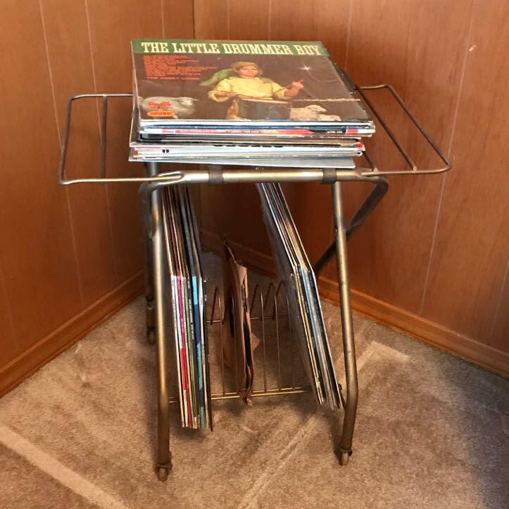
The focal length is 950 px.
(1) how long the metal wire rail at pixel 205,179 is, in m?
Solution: 0.53 m.
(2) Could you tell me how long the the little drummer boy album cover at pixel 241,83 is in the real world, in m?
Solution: 0.32 m.
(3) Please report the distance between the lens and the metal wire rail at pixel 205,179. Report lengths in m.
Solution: 1.33 m.
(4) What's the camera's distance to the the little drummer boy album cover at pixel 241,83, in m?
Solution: 1.39 m.
